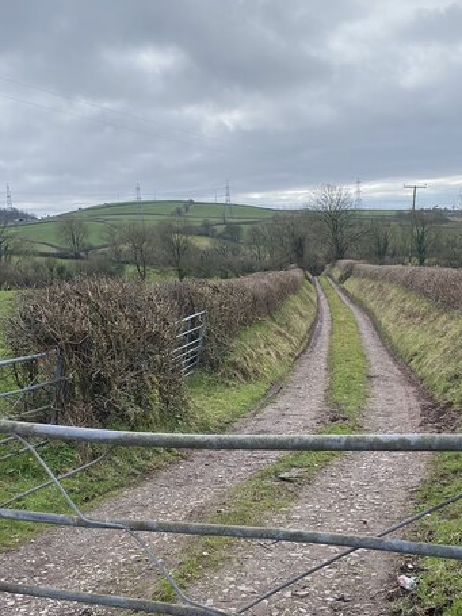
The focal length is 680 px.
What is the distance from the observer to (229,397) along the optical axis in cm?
1429

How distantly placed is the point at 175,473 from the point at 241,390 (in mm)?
6161

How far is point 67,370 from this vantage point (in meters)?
9.79

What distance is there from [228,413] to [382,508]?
5646 millimetres

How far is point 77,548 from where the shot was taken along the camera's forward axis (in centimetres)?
636

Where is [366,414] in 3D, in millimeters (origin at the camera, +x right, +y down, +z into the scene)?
(2478, 1966, 12431)

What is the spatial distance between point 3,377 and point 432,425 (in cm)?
725

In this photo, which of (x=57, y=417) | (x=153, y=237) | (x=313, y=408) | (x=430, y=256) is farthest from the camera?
(x=430, y=256)

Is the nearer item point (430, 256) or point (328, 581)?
point (328, 581)

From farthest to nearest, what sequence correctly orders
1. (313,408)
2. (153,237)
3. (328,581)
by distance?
(153,237), (313,408), (328,581)

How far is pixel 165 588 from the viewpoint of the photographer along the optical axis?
541 centimetres

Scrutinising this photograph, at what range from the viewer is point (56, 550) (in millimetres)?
6350

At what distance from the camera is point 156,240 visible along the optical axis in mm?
48747

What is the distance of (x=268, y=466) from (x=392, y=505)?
211cm

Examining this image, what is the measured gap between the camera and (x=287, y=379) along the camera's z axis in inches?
685

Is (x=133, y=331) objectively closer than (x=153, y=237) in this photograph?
Yes

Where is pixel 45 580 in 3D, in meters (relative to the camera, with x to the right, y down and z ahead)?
(-1.63, 2.39, 5.73)

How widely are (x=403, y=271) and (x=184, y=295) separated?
892 inches

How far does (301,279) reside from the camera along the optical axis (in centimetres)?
4432

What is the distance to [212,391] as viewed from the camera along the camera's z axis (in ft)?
48.4

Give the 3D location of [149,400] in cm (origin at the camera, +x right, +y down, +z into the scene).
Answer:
(-128, 145, 1065)

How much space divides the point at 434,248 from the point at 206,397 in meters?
58.4
